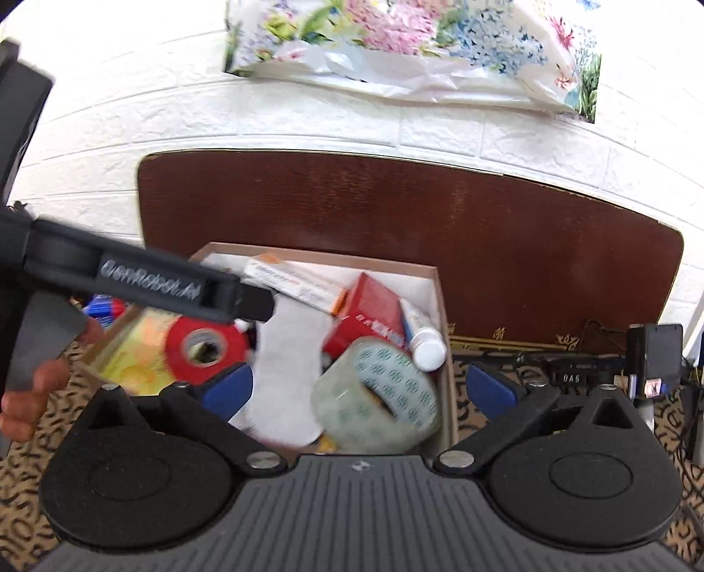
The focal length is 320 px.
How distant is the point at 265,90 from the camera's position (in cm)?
34.7

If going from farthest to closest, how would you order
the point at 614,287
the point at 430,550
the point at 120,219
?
the point at 120,219, the point at 614,287, the point at 430,550

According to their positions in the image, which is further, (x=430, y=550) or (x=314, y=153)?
(x=314, y=153)

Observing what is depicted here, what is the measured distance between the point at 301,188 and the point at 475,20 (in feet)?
0.93

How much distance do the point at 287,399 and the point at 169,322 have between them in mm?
138

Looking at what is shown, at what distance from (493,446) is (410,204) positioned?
341 mm

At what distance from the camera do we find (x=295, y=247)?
416 millimetres

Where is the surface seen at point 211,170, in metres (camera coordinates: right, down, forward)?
(-0.197, -0.149, 0.382)

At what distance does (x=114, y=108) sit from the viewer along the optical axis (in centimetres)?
35.6

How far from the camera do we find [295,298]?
0.35 meters

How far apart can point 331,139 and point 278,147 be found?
0.227 feet

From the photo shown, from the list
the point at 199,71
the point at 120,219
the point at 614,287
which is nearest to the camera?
the point at 199,71

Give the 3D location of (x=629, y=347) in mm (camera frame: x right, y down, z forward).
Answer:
(274, 64, 249)

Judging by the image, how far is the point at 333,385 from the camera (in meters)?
0.24

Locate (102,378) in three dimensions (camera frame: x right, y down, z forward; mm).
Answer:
(-205, 74, 192)

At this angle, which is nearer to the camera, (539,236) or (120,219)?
(539,236)

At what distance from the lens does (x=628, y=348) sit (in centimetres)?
25.1

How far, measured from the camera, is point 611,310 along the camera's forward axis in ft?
1.29

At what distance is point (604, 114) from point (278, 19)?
1.376 feet

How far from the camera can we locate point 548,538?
0.106 feet

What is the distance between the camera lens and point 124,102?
0.35 metres

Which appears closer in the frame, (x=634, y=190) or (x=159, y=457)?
(x=159, y=457)

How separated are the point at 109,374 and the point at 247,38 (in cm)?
36.2
